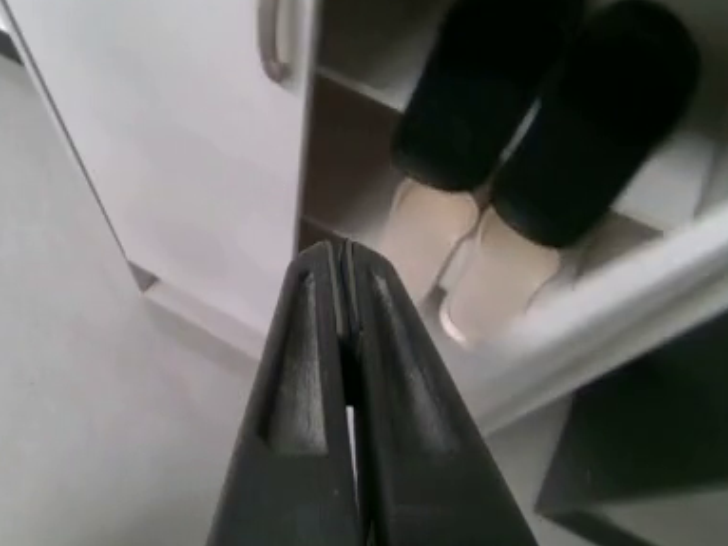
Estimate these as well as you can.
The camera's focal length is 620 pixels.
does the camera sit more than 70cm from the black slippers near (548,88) No
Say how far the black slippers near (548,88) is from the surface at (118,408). Somewhere around 79.3cm.
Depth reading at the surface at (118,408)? About 96.6cm from the camera.
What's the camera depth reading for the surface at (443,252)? I'd say 70.1cm.
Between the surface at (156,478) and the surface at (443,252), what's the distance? Approximately 58.9cm.
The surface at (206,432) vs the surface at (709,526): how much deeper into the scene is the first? The surface at (206,432) sits 33.1cm further back.
